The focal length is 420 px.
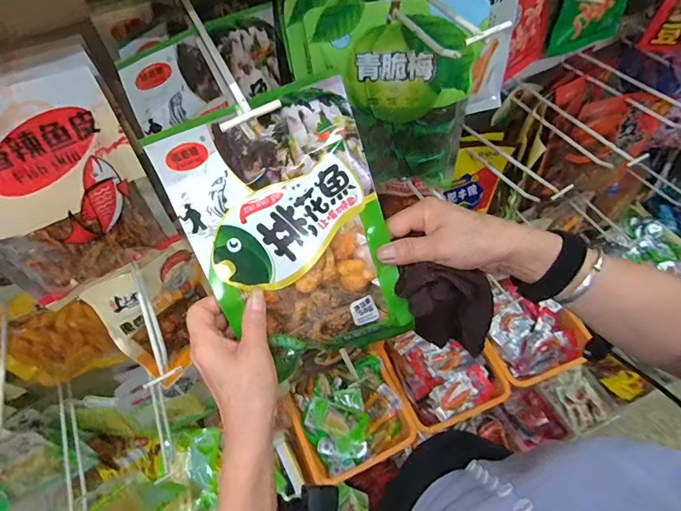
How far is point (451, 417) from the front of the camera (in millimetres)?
1197

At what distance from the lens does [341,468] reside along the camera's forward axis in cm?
112.0

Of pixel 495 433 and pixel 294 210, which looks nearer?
pixel 294 210

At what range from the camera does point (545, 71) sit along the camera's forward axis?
0.876 metres

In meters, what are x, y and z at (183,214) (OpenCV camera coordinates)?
(-0.137, -0.035, 0.370)

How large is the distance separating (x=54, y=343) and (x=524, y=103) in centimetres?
91.1

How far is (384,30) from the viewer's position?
0.431 meters

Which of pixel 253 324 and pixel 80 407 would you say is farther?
pixel 80 407

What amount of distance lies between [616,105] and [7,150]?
90.0 centimetres

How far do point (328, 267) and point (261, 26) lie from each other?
26.7 centimetres

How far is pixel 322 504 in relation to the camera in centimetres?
35.8

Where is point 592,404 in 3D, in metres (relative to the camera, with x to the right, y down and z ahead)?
(0.758, 0.446, 1.277)

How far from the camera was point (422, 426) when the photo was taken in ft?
3.810

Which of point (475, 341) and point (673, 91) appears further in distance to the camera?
point (673, 91)

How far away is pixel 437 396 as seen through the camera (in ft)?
3.984

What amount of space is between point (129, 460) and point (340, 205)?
1.079 meters

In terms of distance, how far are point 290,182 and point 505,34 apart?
41.5 centimetres

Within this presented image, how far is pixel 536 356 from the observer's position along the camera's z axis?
4.243 feet

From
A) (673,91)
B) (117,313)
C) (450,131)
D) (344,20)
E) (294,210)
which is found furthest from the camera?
(673,91)

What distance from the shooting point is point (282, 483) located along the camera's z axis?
1066 mm

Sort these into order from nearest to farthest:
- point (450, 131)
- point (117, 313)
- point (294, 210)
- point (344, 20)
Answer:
1. point (294, 210)
2. point (344, 20)
3. point (450, 131)
4. point (117, 313)

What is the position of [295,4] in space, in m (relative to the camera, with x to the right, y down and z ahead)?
(-0.046, -0.257, 0.436)

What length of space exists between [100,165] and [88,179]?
1.8cm
